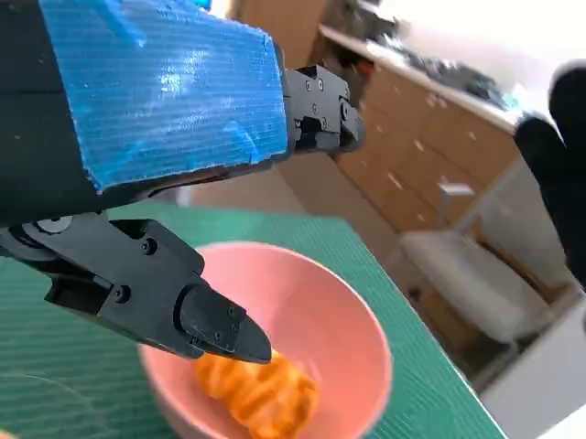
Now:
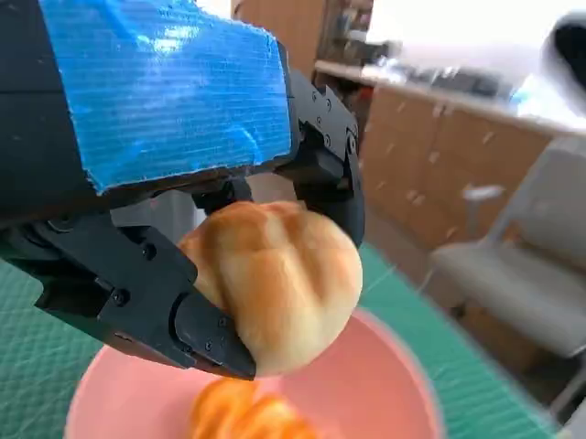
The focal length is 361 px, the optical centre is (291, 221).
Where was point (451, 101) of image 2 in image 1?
[446, 94]
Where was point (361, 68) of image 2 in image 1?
[364, 42]
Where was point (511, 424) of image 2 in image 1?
[438, 377]
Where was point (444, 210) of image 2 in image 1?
[419, 197]
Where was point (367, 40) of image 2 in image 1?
[377, 13]
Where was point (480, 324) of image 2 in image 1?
[430, 305]
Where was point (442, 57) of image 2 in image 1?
[450, 46]
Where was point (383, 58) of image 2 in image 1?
[386, 37]
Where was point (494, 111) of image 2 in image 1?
[484, 110]
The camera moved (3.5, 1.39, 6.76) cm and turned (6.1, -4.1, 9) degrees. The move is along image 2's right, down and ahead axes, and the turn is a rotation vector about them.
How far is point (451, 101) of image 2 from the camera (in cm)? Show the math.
In image 1: (446, 94)
Lens distortion: small
Corrected for the turn = (446, 94) rotated by (-6.1, 4.1, -9) degrees = (452, 108)
Disparity in y = 108 - 101 = 7 px, too small to triangulate
Depth by eye ≈ 183.0 cm
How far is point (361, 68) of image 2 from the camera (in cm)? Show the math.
In image 1: (364, 42)
Lens distortion: small
Corrected for the turn = (364, 42) rotated by (-6.1, 4.1, -9) degrees = (362, 75)
Disparity in y = 75 - 68 = 7 px, too small to triangulate
Depth by eye ≈ 285.1 cm
